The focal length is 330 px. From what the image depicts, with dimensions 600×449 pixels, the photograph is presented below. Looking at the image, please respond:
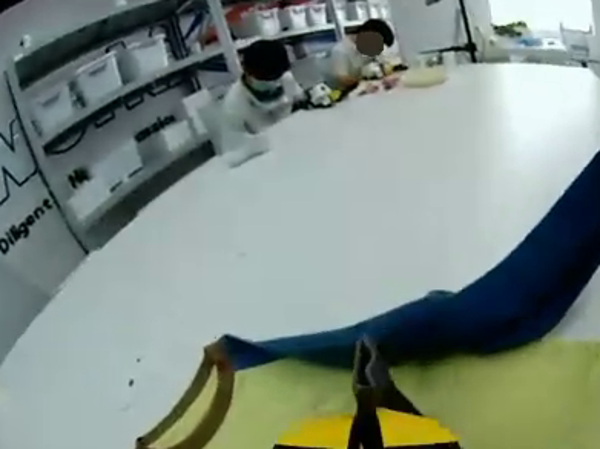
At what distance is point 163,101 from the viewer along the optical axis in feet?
8.115

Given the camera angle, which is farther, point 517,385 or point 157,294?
point 157,294

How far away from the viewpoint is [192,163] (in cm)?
257.3

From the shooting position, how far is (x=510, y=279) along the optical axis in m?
0.194

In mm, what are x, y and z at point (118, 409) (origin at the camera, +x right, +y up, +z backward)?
(-215, -190, -280)

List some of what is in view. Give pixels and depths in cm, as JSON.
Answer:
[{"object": "garment", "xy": [517, 299], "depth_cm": 18.9}, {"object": "round white table", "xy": [333, 204], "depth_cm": 47.7}, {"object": "pale yellow sheet", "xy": [548, 419], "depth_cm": 13.2}]

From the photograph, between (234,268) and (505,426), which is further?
(234,268)

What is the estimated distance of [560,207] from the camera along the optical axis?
0.587 ft

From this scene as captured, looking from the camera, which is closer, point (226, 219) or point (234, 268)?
point (234, 268)

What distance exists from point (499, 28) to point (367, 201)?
12.308ft

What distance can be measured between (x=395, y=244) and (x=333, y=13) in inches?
137.17

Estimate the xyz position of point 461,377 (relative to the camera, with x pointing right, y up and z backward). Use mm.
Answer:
(109, -107, -188)

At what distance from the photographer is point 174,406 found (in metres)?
0.260

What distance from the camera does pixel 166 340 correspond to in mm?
350

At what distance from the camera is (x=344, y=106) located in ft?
3.608

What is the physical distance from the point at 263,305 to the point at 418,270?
0.165 meters

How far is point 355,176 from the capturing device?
0.538 metres

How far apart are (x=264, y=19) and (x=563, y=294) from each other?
9.988ft
